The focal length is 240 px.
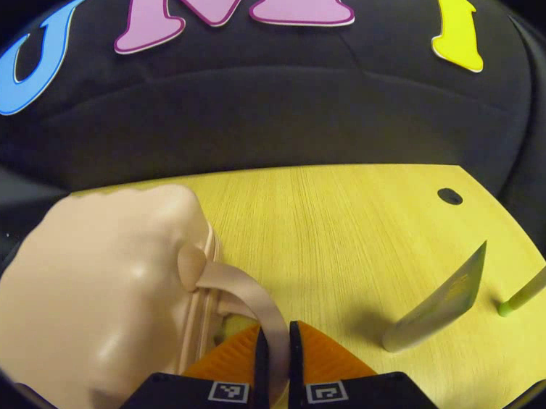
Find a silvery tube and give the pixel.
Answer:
(440, 307)

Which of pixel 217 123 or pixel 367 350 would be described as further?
pixel 217 123

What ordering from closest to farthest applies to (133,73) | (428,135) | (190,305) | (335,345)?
(335,345) → (190,305) → (133,73) → (428,135)

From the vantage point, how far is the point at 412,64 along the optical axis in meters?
0.263

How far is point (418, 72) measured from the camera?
0.274 meters

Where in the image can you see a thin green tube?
(531, 287)

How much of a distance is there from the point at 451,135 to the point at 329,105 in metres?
0.286

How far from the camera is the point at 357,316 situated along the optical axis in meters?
0.206

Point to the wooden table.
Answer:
(324, 229)

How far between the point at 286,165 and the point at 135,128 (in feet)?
0.990

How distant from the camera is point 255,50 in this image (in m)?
0.262

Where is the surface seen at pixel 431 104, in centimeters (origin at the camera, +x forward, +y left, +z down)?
(32.0, -29.1, -21.8)

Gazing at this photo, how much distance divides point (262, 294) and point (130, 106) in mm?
400

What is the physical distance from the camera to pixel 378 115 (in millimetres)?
346

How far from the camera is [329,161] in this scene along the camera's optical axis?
1.383ft

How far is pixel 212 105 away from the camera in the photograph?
33.8 cm

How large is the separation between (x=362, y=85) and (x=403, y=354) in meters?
0.416

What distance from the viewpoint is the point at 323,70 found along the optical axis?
11.47 inches

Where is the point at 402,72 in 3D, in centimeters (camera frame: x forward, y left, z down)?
(28.0, -21.0, -25.2)

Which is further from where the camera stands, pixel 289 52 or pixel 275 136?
pixel 275 136
